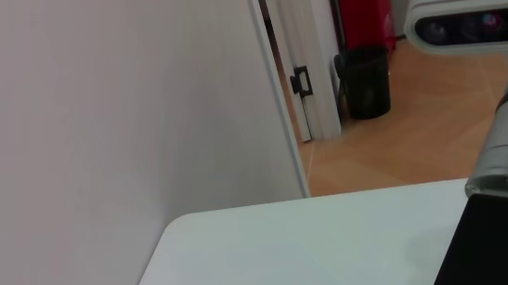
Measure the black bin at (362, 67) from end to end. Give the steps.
Real span ~ 28.3 cm
Edges: (360, 46), (365, 118)
Span in pixels = sqrt((365 - 360)**2 + (118 - 46)**2) = 72 px
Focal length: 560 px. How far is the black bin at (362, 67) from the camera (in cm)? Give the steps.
Distance from the camera = focal length * real span / span in pixels = 560 * 28.3 / 72 = 220.1 cm
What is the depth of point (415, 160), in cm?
192.3
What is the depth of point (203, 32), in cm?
90.1
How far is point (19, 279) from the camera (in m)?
0.442
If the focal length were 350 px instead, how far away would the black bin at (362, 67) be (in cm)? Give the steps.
Distance from the camera = focal length * real span / span in pixels = 350 * 28.3 / 72 = 137.6 cm
